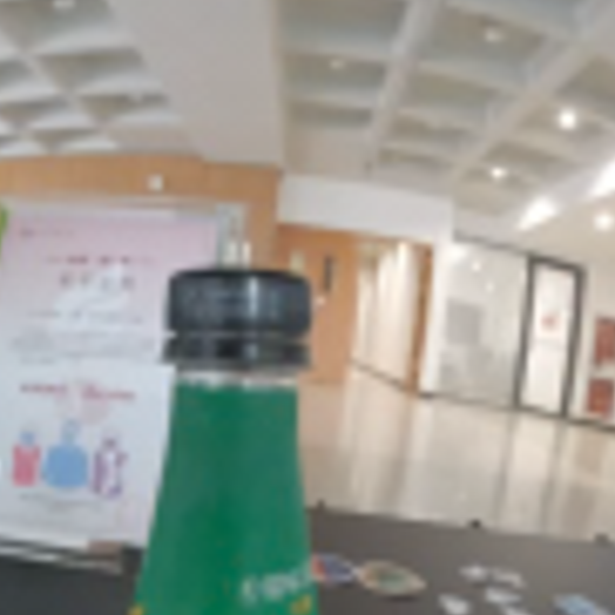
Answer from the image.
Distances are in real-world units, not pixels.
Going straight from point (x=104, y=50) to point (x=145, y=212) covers 4.86 m.
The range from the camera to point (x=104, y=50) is 4.58 m.
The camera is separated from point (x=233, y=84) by 4.96 m.
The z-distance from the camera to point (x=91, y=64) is 5.12 m.
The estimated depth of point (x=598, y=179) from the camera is 5.51 m.
